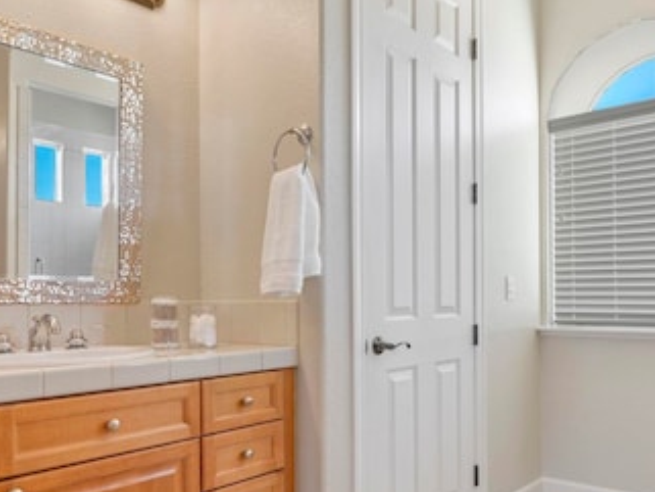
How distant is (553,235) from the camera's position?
313 cm

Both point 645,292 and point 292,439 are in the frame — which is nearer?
point 292,439

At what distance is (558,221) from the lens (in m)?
3.12

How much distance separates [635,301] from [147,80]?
233 centimetres

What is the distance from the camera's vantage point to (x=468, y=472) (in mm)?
2537

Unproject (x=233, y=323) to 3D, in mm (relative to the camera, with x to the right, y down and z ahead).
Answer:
(-329, 288, 2251)

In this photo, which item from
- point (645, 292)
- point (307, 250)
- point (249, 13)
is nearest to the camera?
point (307, 250)

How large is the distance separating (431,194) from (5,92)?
1.47 metres

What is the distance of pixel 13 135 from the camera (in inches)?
79.7

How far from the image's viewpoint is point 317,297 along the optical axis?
6.46 feet

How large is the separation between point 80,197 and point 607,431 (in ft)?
8.25

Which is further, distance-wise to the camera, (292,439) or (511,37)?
(511,37)

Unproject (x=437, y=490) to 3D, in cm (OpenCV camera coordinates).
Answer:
(45, 99, 236)

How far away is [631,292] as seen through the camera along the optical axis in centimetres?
281

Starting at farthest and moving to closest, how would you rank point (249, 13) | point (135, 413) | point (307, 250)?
point (249, 13) → point (307, 250) → point (135, 413)

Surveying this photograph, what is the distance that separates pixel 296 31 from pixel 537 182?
164cm

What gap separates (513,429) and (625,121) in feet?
5.24

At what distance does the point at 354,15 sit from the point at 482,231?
1.10 meters

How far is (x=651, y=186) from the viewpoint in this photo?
2769mm

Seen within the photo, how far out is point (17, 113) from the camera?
2042mm

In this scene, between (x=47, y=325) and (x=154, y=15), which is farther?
(x=154, y=15)

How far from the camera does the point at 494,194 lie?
112 inches

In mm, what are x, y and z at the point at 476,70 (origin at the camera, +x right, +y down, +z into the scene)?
(678, -776, 2752)
